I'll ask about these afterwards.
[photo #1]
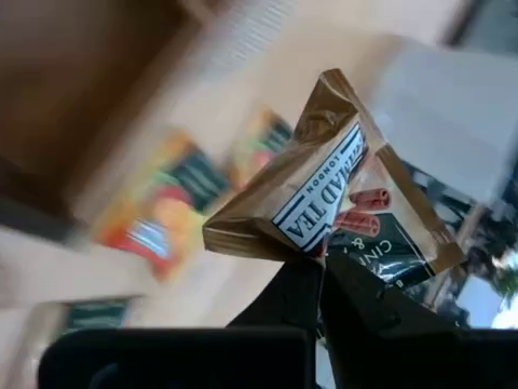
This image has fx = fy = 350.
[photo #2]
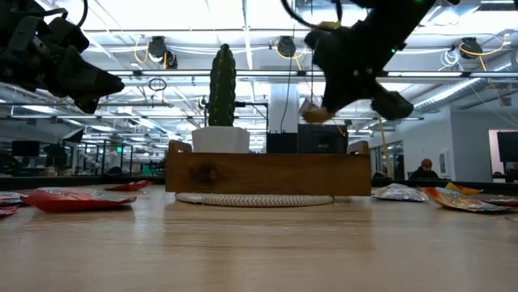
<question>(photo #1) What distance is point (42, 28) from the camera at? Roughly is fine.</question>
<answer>around 14 cm</answer>
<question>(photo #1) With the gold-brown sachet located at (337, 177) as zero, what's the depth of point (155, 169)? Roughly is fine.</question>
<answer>around 10 cm</answer>
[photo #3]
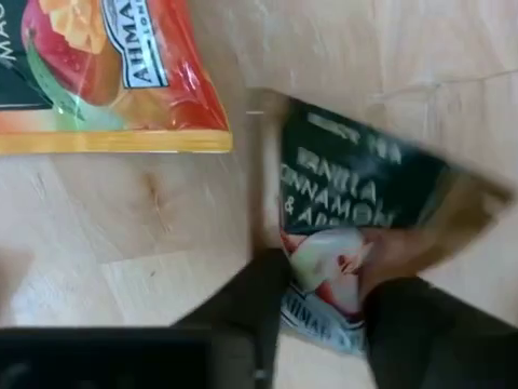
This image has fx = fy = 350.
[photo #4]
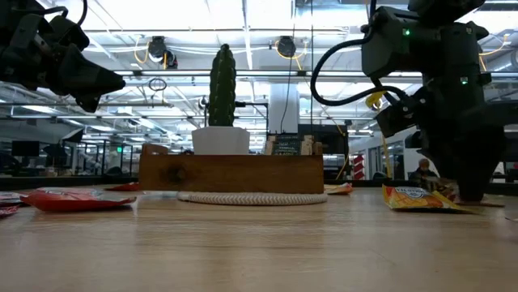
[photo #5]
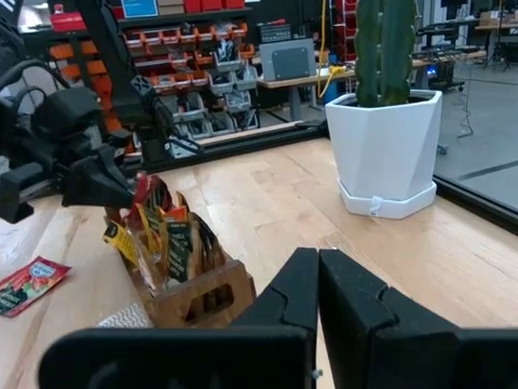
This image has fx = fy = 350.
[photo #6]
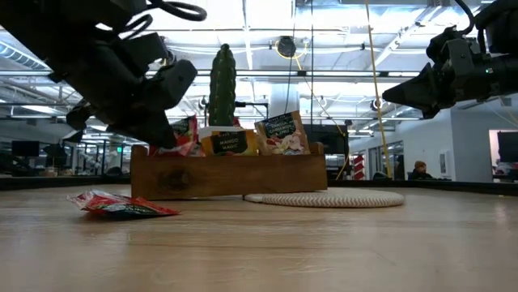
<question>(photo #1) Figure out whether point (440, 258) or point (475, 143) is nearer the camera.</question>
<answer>point (440, 258)</answer>
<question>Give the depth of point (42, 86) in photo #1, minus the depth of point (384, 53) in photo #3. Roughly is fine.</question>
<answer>8 cm</answer>
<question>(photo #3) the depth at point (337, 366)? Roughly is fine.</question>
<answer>around 10 cm</answer>
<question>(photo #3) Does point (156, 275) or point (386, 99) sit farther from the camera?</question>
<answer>point (156, 275)</answer>
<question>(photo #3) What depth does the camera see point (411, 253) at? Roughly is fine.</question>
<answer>around 8 cm</answer>
